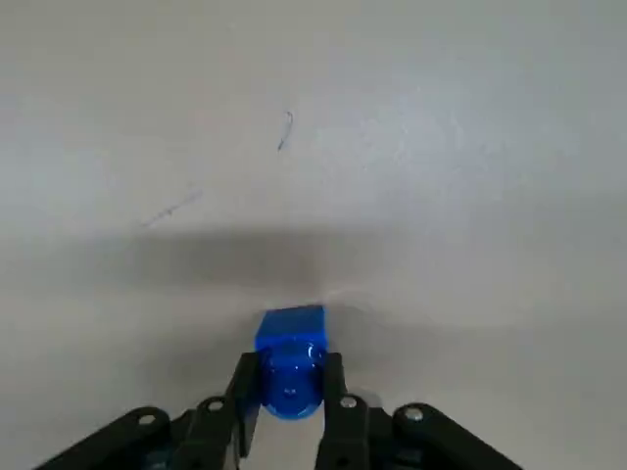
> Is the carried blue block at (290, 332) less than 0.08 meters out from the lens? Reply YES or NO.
NO
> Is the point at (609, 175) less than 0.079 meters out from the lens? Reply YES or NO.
NO
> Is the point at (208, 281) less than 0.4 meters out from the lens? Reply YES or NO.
YES
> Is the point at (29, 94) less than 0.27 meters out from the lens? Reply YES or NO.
YES
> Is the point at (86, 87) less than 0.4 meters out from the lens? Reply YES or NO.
YES
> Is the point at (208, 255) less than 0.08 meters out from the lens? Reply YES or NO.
NO
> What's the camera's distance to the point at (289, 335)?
About 0.157 meters
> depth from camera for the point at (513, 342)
About 0.190 meters
